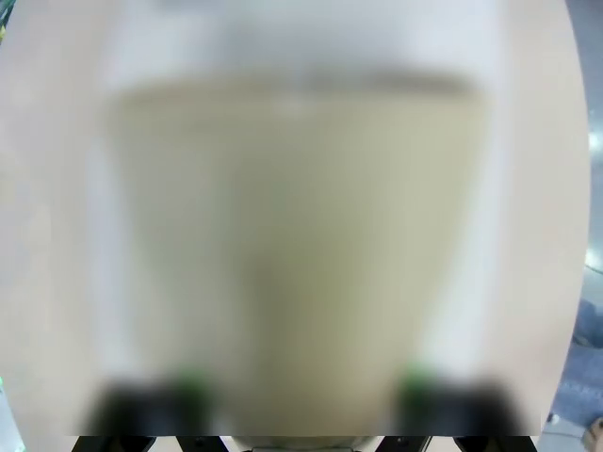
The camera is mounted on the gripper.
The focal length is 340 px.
Which sits further from the lens, the point at x=52, y=130 or the point at x=553, y=262?
The point at x=553, y=262.
How far would I have to move to get from the point at x=52, y=130 to the point at x=518, y=341 in a straight line in centimeters?
44.0 cm.
Does the point at x=137, y=50 appear deeper in the image than the point at x=518, y=341?
No.
What is the Euclidean distance between the point at x=553, y=262 and the point at x=450, y=103 in centimeters?
17.0 cm.
